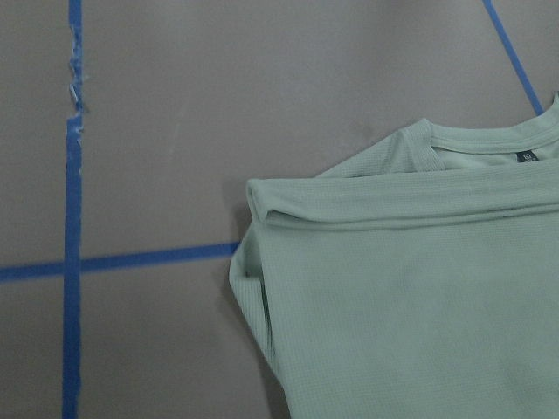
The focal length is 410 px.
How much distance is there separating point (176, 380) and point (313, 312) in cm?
9.2

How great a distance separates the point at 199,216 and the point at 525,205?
255 mm

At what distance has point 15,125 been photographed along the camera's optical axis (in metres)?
0.28

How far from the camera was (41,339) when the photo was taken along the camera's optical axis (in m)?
0.24

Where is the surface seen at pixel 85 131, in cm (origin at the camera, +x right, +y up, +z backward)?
(-13.9, 5.8, -29.0)

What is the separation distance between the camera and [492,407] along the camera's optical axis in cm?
26.2

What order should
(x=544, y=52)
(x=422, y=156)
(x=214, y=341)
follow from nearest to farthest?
(x=214, y=341), (x=422, y=156), (x=544, y=52)

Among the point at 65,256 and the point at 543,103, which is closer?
the point at 65,256

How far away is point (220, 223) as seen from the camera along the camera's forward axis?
11.06 inches

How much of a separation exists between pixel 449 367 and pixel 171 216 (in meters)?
0.21

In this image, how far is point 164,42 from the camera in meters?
0.33

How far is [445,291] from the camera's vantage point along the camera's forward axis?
0.28 meters

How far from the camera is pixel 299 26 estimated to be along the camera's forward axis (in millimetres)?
363

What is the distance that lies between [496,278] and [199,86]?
266 millimetres

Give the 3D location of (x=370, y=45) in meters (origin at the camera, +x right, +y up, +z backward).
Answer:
(0.082, 0.151, -0.368)

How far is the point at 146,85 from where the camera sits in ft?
1.03

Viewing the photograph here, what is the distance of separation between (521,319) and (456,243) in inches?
2.72

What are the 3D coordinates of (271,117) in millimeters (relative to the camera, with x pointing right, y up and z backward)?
(-7, 74, -320)

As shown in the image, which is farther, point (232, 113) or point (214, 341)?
point (232, 113)

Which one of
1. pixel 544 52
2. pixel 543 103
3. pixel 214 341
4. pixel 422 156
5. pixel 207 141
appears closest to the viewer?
pixel 214 341

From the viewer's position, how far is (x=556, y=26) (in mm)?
425

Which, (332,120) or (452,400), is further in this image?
(332,120)

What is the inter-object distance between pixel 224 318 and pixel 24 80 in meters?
0.23
